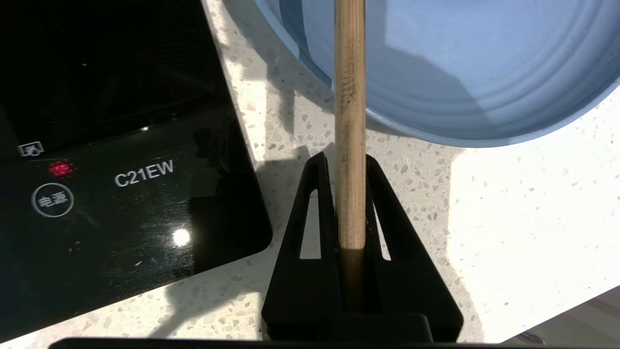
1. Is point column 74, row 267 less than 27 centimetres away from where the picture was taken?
yes
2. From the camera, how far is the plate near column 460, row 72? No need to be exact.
Roughly 14 centimetres.
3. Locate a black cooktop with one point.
column 120, row 170
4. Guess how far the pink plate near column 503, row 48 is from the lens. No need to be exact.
I can't answer that: there isn't a pink plate in the photo.
